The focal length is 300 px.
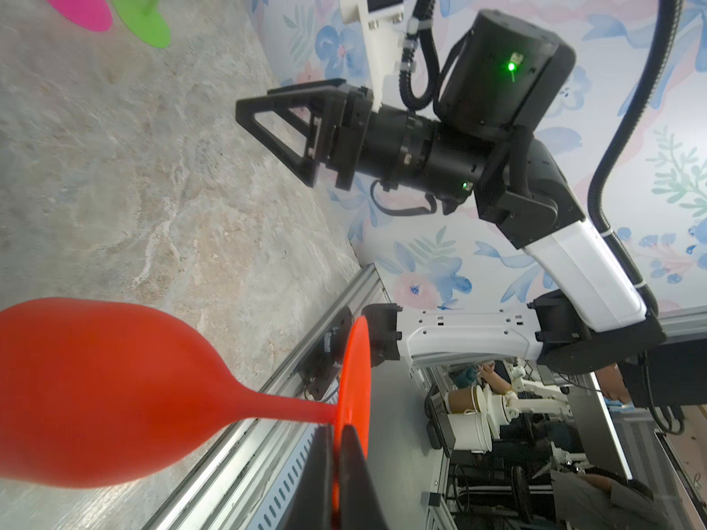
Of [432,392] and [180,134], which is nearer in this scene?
[180,134]

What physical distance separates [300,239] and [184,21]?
1.252 ft

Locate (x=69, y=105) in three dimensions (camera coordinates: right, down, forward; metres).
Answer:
(-0.307, -0.161, 0.304)

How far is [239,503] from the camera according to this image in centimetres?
33.9

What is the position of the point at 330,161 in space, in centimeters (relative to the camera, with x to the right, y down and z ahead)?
(-1.9, -7.6, 23.6)

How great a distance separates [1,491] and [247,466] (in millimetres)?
222

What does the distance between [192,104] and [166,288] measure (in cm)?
28.0

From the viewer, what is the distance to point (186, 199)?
1.285 feet

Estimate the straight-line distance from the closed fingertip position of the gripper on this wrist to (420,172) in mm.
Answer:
224

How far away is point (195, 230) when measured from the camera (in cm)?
39.0

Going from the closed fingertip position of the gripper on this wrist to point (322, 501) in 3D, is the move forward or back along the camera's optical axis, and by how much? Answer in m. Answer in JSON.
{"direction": "back", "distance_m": 0.030}

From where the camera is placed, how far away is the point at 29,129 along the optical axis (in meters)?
0.269

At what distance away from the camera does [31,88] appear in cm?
28.0

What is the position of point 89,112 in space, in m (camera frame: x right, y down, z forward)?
(-0.298, -0.160, 0.318)

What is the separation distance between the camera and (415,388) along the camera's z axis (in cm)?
82.2

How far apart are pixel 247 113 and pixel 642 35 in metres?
0.629

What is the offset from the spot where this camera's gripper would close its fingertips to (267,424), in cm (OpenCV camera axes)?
(-11.4, 15.6, 31.1)

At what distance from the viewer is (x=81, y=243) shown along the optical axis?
0.916 ft

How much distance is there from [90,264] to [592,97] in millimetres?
764

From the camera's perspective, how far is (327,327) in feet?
1.856

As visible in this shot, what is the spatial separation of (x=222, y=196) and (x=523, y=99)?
1.286 feet

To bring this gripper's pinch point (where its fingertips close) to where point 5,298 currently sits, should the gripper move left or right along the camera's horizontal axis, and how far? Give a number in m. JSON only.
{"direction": "left", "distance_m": 0.281}

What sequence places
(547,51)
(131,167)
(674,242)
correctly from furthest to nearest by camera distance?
(674,242)
(131,167)
(547,51)

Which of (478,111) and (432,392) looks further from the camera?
(432,392)

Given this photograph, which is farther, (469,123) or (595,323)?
(595,323)

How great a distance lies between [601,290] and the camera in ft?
1.113

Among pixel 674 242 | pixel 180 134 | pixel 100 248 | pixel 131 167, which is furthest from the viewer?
pixel 674 242
